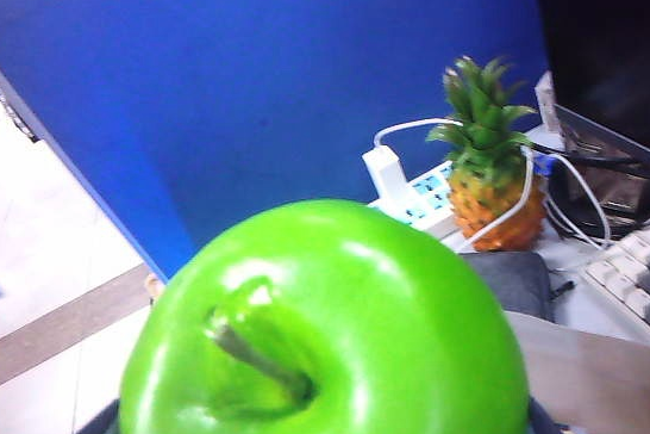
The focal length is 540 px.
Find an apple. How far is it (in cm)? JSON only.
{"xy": [326, 354], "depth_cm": 8.3}
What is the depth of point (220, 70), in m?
0.591
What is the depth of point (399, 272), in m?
0.089
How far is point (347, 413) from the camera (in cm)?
7.9
